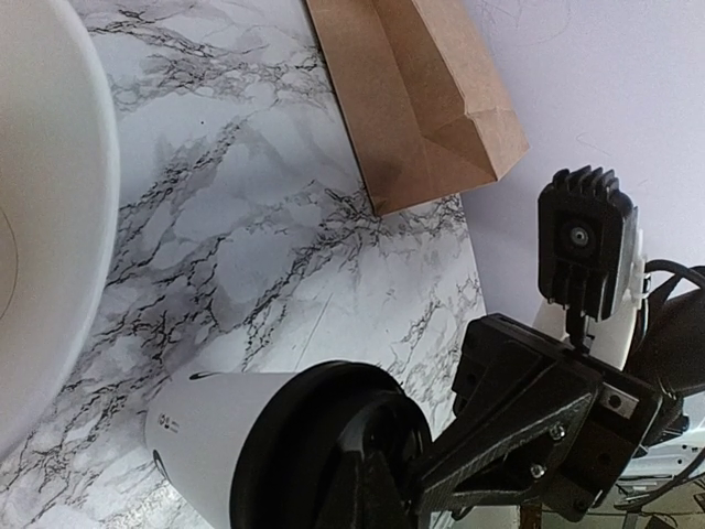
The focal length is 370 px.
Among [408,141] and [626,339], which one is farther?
[408,141]

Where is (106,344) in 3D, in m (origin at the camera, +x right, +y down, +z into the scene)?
(-0.119, 0.034, 0.145)

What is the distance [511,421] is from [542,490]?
0.057 metres

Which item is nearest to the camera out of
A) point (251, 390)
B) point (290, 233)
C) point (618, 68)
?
point (251, 390)

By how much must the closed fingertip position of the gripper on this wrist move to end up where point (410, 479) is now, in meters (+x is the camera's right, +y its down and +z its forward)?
(0.015, 0.012, 0.011)

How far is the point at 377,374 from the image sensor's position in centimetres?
12.1

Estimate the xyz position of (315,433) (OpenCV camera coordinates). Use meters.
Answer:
(-0.012, 0.043, 0.093)

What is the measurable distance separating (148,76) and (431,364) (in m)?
0.372

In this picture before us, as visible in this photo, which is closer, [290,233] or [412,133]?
[290,233]

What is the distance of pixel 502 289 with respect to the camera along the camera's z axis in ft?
1.993

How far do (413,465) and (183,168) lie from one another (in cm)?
18.6

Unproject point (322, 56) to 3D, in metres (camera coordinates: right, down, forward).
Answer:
(-0.034, -0.196, 0.300)

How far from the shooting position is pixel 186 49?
0.621ft

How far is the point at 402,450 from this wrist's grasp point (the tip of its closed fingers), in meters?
0.029

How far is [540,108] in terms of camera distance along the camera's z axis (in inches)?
19.04

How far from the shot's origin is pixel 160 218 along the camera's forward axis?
0.577ft

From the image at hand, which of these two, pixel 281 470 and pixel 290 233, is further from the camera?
pixel 290 233

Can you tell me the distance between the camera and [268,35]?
0.247m

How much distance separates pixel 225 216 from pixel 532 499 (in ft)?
0.725

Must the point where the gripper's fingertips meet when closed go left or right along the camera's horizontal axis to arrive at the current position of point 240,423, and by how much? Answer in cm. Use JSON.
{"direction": "left", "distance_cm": 3.7}

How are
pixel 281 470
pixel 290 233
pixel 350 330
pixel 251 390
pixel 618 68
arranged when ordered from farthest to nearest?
pixel 618 68 → pixel 350 330 → pixel 290 233 → pixel 251 390 → pixel 281 470

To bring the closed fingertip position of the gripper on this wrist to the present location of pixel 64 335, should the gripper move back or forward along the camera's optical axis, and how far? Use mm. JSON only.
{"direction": "back", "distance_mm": 52}

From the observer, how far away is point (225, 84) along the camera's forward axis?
0.214 metres

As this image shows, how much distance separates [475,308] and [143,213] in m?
0.468

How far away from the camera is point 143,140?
0.168m

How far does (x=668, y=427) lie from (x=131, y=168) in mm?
368

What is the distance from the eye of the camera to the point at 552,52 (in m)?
0.441
